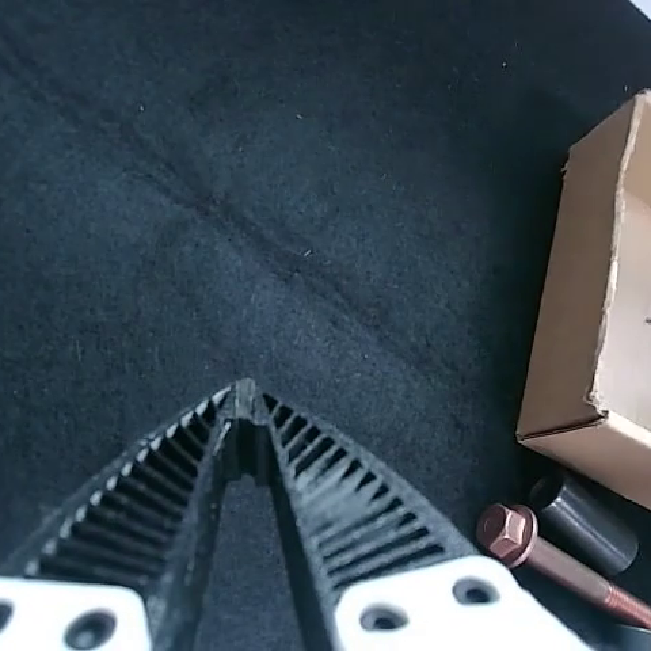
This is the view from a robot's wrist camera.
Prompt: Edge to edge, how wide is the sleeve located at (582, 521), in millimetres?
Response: 19 mm

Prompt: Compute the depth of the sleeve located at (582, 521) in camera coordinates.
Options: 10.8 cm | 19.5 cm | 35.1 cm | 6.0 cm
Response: 19.5 cm

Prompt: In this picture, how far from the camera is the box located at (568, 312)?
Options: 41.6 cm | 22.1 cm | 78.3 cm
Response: 22.1 cm

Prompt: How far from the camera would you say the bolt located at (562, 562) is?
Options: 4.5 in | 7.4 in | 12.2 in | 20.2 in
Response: 7.4 in

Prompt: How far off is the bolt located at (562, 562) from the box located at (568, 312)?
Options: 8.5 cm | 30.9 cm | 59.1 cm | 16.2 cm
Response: 8.5 cm

